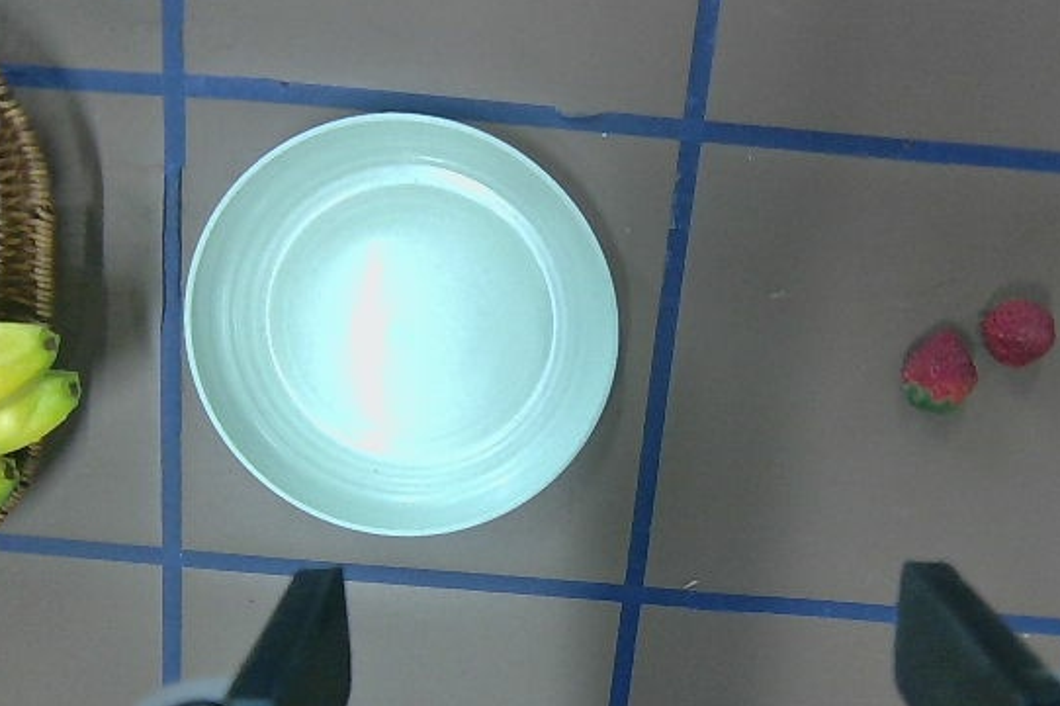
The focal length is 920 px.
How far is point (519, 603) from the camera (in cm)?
47.5
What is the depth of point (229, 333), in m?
0.426
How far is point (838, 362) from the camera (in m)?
0.447
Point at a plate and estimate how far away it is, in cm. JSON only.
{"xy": [403, 308], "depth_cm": 43.3}
